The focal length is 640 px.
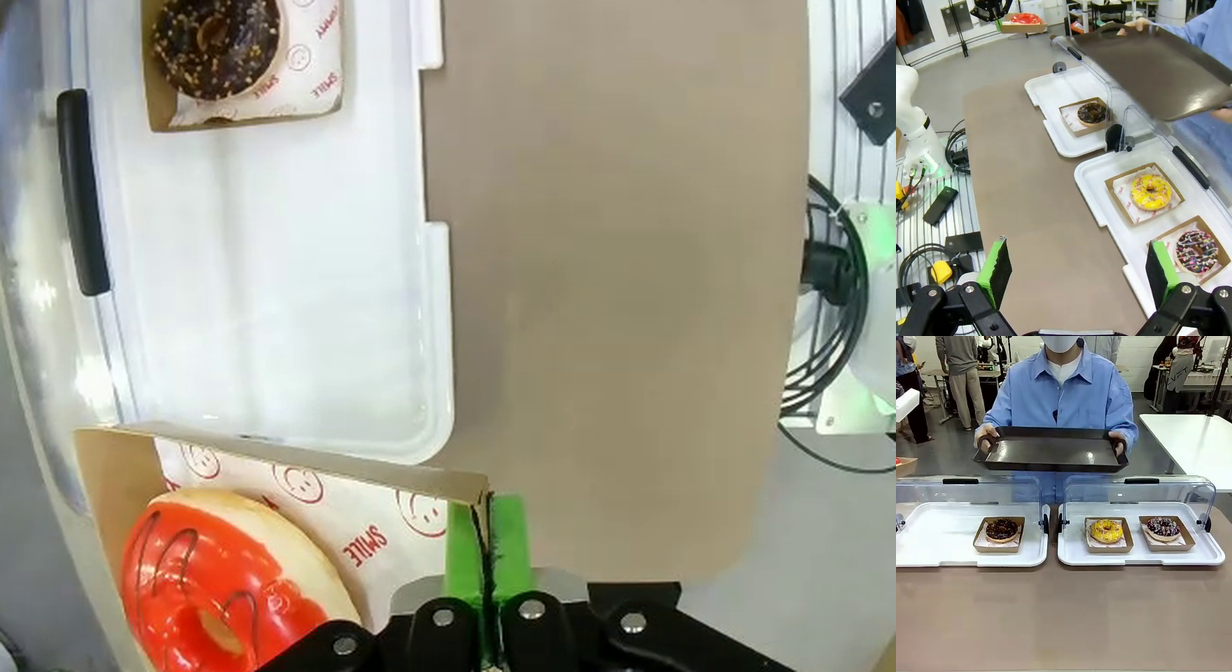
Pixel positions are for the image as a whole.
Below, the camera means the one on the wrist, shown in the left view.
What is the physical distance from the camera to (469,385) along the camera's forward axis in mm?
467

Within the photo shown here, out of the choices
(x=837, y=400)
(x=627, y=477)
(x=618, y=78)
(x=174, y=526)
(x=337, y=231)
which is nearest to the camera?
(x=174, y=526)

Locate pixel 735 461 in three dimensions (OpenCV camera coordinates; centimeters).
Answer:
(22.6, 9.8, 46.4)

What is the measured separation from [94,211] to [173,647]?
0.187m

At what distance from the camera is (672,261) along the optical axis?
16.55 inches

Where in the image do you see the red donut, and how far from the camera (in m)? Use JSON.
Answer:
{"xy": [228, 593], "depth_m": 0.151}

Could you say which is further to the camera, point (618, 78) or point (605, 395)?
point (605, 395)

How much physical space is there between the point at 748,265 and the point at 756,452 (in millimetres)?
150

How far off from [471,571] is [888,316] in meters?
0.543

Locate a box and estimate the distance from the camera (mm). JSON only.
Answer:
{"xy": [381, 513], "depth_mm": 153}

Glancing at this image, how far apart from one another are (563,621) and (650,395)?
0.380m

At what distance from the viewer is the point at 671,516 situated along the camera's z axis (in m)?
0.486

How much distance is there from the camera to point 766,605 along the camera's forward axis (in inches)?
59.22

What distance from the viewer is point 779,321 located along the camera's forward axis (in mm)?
424

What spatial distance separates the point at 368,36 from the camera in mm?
385

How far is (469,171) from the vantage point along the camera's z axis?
0.416m

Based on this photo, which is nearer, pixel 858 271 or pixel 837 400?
pixel 858 271

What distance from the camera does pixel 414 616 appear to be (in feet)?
0.333

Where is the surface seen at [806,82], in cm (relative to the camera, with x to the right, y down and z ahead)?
(24.4, -17.3, 36.6)
